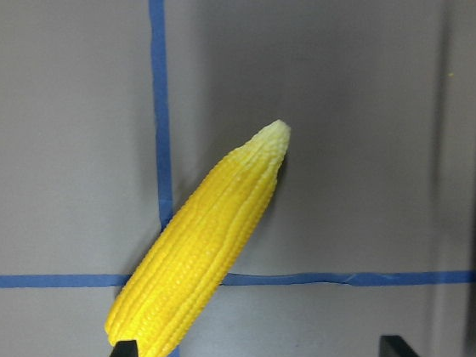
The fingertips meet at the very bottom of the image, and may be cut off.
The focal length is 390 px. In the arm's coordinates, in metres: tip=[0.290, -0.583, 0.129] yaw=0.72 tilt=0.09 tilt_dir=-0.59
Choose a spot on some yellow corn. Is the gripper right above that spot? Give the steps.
Yellow corn: pixel (201, 247)
Spot straight below the gripper: (240, 263)
Gap right in the picture ≈ -0.024 m
Gap up in the picture ≈ 0.015 m
Picture right, in the arm's axes = (cos(yaw), sin(yaw)) = (cos(0.72), sin(0.72)) = (0.752, 0.659)
Picture up, in the arm's axes = (-sin(yaw), cos(yaw)) = (-0.659, 0.752)
Move = gap right × picture right + gap up × picture up = -0.024 × (0.752, 0.659) + 0.015 × (-0.659, 0.752) = (-0.028, -0.005) m
New position = tip + move = (0.290, -0.583) + (-0.028, -0.005) = (0.262, -0.588) m
Length of the move = √((-0.028)² + (-0.005)²) = 0.028 m
Lined up (within 0.02 m)? 0.028 ≥ 0.02, so no
